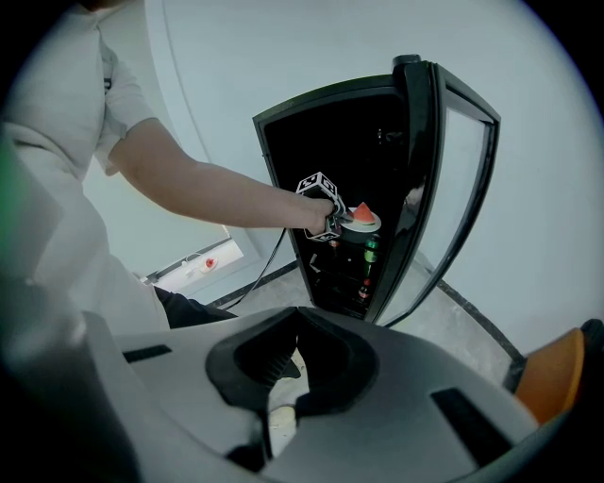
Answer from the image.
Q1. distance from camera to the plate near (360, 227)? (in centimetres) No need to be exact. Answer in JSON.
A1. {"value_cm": 45}

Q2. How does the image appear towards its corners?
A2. The corners fade into darkness, as is typical of a wide-angle fisheye lens.

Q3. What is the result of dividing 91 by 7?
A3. The result of dividing 91 by 7 is 13.

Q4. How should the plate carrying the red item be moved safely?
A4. The plate should be kept level and moved slowly so that the red item does not slide off.

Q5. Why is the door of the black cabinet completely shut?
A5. The door of the black cabinet is not shut; it is standing open.

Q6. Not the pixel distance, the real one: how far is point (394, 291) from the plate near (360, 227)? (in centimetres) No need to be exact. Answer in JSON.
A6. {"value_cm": 22}

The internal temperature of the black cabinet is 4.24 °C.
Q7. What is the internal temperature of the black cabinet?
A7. It is 4.24 °C.

